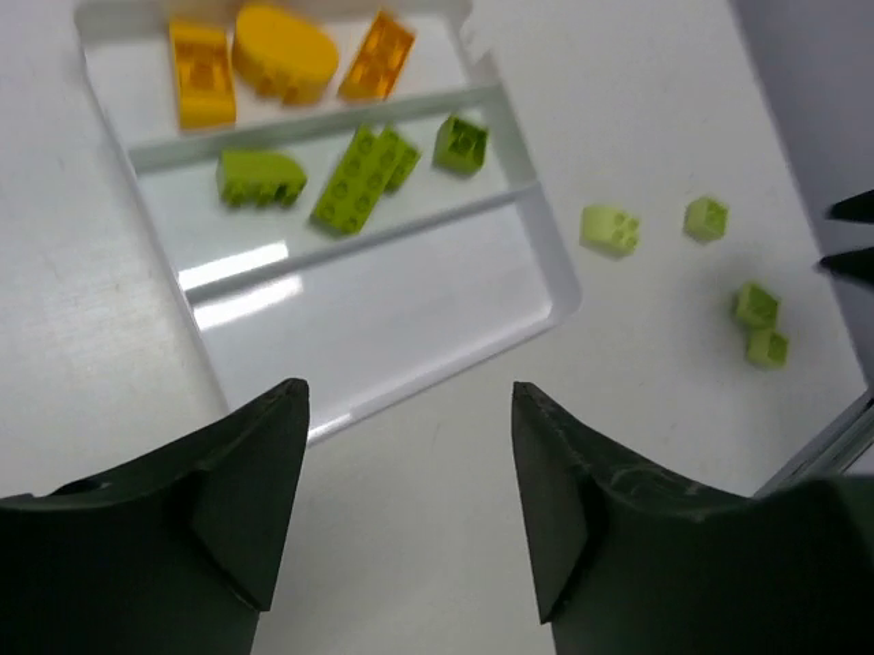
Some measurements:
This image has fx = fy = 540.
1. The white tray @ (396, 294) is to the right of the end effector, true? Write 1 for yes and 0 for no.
0
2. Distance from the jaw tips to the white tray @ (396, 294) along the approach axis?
0.175 m
